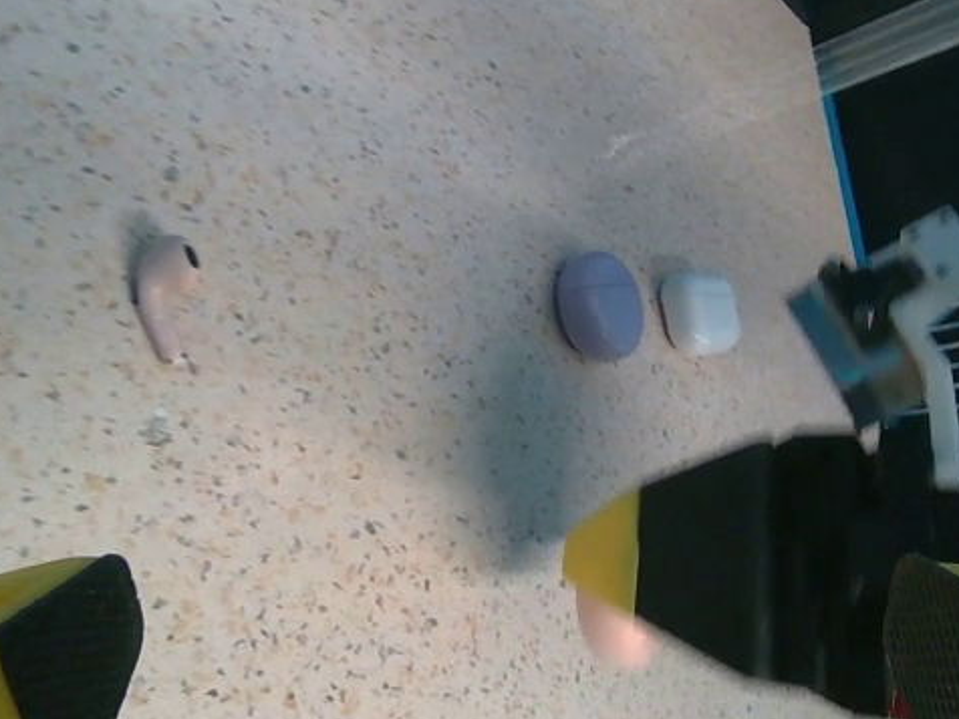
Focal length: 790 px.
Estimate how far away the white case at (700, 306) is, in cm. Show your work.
Real span ~ 4.4 cm
Opposite edges: (700, 270), (700, 355)
Span in pixels = 355 - 270 = 85 px
Distance from the camera = focal length * real span / span in pixels = 790 * 4.4 / 85 = 40.9 cm
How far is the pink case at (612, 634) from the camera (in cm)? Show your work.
Real span ~ 2.5 cm
Opposite edges: (579, 621), (653, 652)
Span in pixels = sqrt((653 - 579)**2 + (652 - 621)**2) = 80 px
Distance from the camera = focal length * real span / span in pixels = 790 * 2.5 / 80 = 24.7 cm
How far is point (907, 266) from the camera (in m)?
0.220
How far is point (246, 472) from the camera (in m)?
0.213
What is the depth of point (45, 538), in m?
0.172
